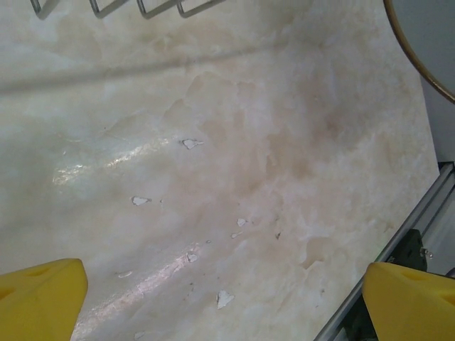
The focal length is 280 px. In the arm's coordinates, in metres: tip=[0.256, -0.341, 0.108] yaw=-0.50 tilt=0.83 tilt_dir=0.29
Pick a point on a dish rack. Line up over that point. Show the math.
Dish rack: at (100, 13)
Spot straight below the gripper: (130, 241)
Offset right in the picture ≈ -0.024 m
Offset up in the picture ≈ 0.132 m
Picture right, in the arm's axes = (cos(yaw), sin(yaw)) = (cos(-0.50), sin(-0.50)) = (0.878, -0.479)
Picture up, in the arm's axes = (-sin(yaw), cos(yaw)) = (0.479, 0.878)
Move = offset right * picture right + offset up * picture up = -0.024 * (0.878, -0.479) + 0.132 * (0.479, 0.878) = (0.042, 0.127) m
New position = tip + move = (0.256, -0.341) + (0.042, 0.127) = (0.298, -0.214) m
Distance to move = sqrt(0.042^2 + 0.127^2) = 0.134 m
Already lined up (within 0.02 m)? 0.134 >= 0.02, so no
